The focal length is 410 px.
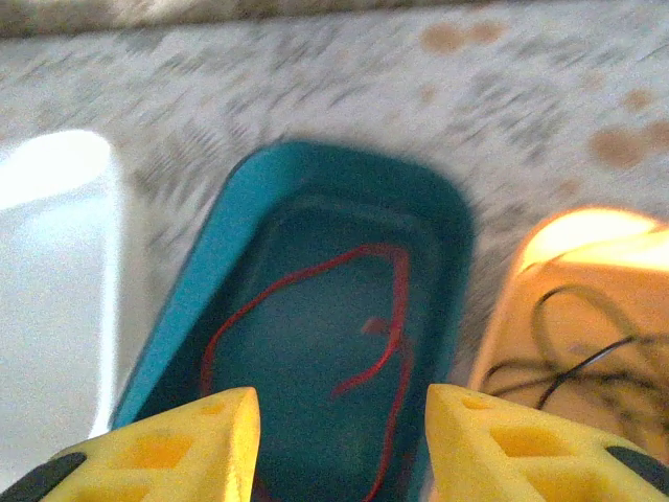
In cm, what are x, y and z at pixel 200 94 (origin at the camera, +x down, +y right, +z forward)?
(-14.9, -13.1, 38.8)

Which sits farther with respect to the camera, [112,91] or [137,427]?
[112,91]

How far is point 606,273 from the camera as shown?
0.884 ft

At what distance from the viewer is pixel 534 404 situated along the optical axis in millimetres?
252

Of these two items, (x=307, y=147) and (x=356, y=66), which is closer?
(x=307, y=147)

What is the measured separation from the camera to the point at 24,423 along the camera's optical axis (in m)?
0.285

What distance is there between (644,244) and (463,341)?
12.1 centimetres

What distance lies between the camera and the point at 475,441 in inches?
2.57

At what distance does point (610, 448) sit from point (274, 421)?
0.768 ft

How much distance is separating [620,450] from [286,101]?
0.364m

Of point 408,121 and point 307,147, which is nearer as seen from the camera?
point 307,147

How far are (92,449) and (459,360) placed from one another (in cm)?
24.2

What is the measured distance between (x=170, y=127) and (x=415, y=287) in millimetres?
267

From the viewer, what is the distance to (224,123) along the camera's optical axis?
14.63 inches

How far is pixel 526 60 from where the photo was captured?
0.360m

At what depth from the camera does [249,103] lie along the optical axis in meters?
0.377

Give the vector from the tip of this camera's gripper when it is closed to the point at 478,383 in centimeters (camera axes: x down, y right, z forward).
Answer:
(3.1, 7.0, 11.2)

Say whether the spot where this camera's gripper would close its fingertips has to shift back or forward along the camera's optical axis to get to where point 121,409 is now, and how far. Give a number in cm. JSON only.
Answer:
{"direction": "forward", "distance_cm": 12.5}

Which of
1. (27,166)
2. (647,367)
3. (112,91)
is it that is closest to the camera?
(647,367)

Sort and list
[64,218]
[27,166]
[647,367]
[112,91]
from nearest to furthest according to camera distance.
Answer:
[647,367] → [27,166] → [64,218] → [112,91]

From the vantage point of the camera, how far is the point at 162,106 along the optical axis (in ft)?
1.275

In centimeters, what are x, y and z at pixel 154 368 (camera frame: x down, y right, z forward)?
(6.8, -10.6, 23.5)

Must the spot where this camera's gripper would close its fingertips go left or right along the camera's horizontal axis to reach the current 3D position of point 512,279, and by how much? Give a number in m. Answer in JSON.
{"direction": "right", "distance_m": 0.094}

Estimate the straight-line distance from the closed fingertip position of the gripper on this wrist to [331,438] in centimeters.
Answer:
18.5

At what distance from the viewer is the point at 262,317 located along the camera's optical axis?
0.293 m

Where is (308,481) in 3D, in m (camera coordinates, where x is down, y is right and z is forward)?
(0.143, -0.018, 0.250)

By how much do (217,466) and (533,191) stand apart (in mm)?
310
